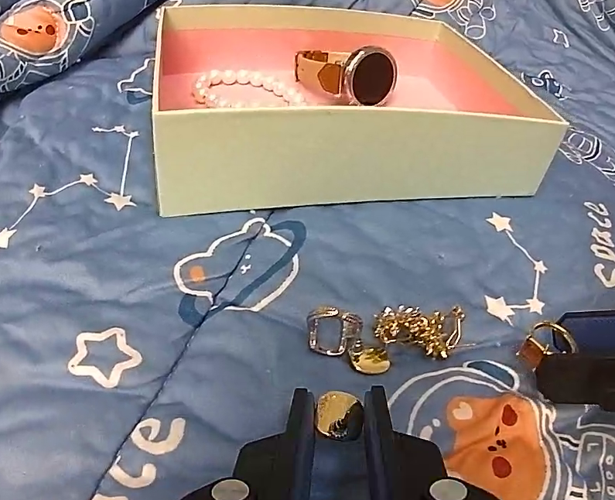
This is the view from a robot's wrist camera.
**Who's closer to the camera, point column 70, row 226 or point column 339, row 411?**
point column 339, row 411

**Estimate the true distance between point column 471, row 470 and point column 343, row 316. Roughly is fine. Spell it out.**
three inches

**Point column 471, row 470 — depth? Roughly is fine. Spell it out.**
five inches

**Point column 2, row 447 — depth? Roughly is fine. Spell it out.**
four inches

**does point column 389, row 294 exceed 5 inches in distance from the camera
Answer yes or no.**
yes

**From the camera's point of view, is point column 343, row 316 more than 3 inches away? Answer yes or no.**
yes

